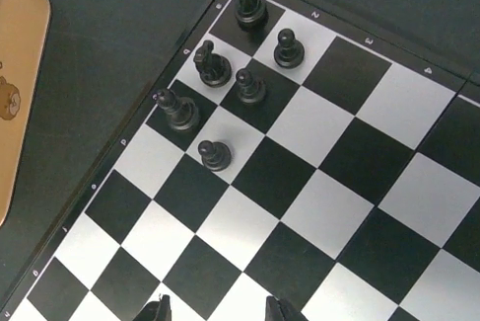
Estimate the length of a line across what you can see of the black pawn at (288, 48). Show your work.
Physical size ~ 1.5 cm
Edges: (275, 48), (304, 48)
Apparent size = 304 - 275 = 29 px
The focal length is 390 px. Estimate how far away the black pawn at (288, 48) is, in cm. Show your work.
Depth = focal length * physical size / apparent size = 390 * 1.5 / 29 = 20.2 cm
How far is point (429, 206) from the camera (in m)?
0.17
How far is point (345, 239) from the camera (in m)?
0.18
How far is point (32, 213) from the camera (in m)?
0.26
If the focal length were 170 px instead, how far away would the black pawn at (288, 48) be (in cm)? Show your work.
Depth = focal length * physical size / apparent size = 170 * 1.5 / 29 = 8.8 cm
